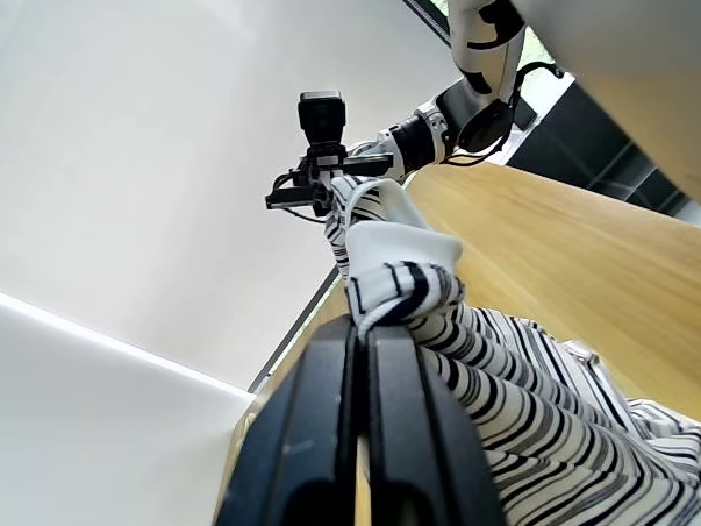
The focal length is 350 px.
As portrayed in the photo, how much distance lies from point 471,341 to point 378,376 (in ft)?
0.174

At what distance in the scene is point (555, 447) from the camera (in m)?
0.114

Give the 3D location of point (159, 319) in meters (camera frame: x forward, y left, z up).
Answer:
(1.070, 0.577, -0.172)

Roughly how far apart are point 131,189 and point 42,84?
0.966 ft

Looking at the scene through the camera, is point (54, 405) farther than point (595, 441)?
Yes

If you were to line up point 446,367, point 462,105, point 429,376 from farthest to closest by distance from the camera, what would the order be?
1. point 462,105
2. point 446,367
3. point 429,376

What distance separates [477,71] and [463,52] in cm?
2.7

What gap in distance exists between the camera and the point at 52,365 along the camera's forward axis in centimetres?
85.3

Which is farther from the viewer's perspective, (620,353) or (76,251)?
(76,251)

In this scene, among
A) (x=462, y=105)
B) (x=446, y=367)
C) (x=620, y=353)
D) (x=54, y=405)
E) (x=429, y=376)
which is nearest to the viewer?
(x=429, y=376)

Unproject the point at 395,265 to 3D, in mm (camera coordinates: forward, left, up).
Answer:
(99, -13, -1)

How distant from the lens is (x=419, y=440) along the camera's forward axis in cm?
5.7

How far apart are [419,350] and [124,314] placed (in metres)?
1.194

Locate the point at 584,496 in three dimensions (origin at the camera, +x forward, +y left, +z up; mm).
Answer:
(116, -81, -81)

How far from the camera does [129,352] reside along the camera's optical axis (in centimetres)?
103.1

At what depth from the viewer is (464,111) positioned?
1.448ft

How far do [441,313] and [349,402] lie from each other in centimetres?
4.6

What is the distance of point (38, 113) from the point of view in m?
0.890

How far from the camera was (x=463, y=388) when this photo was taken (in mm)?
103

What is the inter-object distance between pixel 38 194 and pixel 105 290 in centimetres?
28.7

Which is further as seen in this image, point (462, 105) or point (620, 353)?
point (462, 105)

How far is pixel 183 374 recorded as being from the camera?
107.3 centimetres

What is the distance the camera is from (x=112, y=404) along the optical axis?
85.6 cm
